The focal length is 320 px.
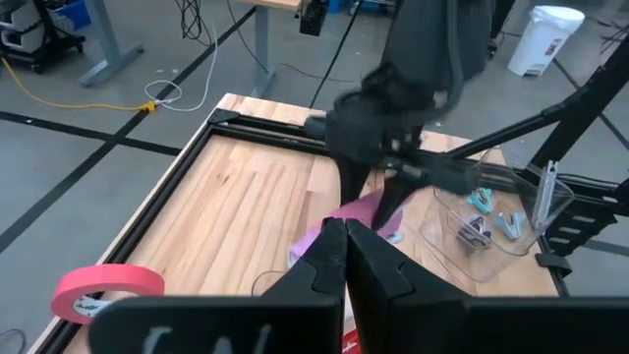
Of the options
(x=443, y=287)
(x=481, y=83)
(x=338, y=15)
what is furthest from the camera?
(x=338, y=15)

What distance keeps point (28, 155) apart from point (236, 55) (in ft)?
5.767

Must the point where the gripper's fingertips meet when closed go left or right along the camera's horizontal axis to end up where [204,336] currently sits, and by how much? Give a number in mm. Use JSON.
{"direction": "left", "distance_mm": 23}

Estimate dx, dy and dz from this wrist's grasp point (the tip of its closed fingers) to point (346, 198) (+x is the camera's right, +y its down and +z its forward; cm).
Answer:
(2.1, 0.0, 23.3)

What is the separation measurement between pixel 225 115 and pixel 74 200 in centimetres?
131.4

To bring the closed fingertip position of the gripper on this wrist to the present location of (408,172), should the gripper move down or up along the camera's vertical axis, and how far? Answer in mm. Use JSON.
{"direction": "up", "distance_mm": 25}

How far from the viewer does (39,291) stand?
1258 millimetres

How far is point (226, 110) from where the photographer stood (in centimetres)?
78.8

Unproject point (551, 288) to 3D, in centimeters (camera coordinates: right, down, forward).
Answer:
(41.5, 19.2, 55.7)

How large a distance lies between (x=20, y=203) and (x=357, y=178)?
6.291 feet

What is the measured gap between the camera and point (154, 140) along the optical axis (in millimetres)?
1975

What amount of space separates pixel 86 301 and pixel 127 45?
10.136ft

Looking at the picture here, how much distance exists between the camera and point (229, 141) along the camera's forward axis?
74.1 centimetres

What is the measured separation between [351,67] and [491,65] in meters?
1.655

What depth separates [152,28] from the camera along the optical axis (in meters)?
3.132

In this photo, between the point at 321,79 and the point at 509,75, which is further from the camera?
the point at 509,75

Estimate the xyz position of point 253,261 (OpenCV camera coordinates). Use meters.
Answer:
(-0.107, 0.135, 0.529)

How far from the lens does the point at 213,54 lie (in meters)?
2.874

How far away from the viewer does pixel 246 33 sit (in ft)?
10.688

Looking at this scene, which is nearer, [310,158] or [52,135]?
[310,158]

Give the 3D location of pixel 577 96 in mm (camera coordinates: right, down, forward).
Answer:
(462, -148, 560)

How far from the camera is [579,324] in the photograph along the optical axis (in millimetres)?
36

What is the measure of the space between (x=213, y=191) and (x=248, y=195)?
0.068 m

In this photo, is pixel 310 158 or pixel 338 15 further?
pixel 338 15

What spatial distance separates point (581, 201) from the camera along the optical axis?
702 mm

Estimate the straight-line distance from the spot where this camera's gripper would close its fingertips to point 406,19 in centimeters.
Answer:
17.2

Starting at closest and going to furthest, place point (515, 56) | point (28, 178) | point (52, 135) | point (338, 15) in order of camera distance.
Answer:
1. point (28, 178)
2. point (52, 135)
3. point (515, 56)
4. point (338, 15)
